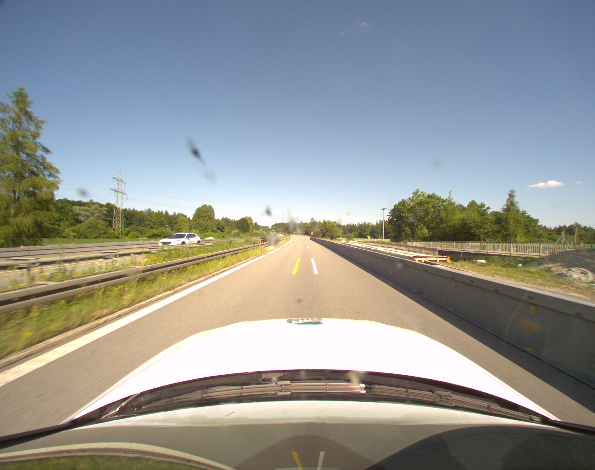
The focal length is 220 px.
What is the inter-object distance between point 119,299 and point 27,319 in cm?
127

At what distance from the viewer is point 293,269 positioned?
10.2 metres

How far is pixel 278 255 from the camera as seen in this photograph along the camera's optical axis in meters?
17.5

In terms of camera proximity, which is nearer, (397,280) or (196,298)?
(196,298)

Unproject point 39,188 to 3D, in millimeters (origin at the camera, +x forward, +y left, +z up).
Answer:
(17024, 20041, 3451)

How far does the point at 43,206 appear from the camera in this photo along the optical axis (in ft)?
57.8

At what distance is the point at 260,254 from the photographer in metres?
17.5

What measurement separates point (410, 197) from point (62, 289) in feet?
222

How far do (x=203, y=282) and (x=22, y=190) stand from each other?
62.0ft

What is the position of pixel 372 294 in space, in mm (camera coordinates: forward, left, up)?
(5675, -1795, -1530)

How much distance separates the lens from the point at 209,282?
751cm

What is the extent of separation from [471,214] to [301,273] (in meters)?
41.9

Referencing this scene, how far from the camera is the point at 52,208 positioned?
17256mm

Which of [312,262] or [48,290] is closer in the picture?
[48,290]

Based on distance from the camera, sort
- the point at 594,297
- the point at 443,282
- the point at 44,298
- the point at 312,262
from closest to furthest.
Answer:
the point at 44,298 < the point at 443,282 < the point at 594,297 < the point at 312,262

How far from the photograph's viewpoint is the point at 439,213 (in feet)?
159

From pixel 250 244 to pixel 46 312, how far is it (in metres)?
14.5

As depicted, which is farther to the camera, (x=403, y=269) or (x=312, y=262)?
(x=312, y=262)

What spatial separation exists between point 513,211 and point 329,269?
1590 inches

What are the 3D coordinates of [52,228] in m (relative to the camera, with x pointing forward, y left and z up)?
(18.94, 21.17, 0.41)

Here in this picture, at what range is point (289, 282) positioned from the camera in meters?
7.22

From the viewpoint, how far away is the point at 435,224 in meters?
50.2

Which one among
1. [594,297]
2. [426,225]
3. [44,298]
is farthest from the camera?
[426,225]
